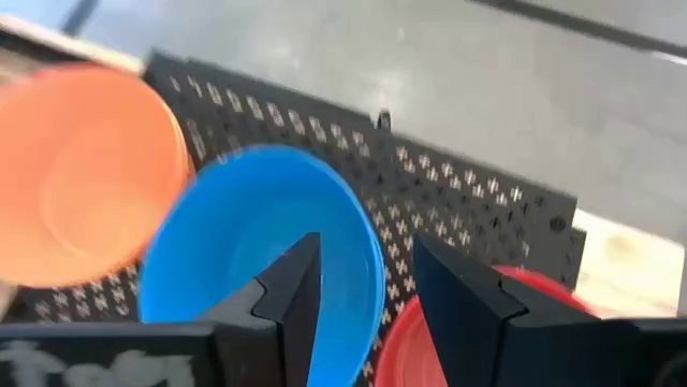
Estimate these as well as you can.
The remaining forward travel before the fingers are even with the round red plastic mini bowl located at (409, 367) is 4.6cm.
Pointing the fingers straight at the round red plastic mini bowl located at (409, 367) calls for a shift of 2.6cm right and 9.7cm down.
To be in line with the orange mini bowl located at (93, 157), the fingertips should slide 16.9cm left.
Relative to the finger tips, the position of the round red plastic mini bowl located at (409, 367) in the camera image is lower.
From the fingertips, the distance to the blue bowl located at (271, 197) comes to 10.0cm.
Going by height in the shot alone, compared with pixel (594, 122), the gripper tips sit lower.
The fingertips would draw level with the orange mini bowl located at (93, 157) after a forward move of 11.9cm.
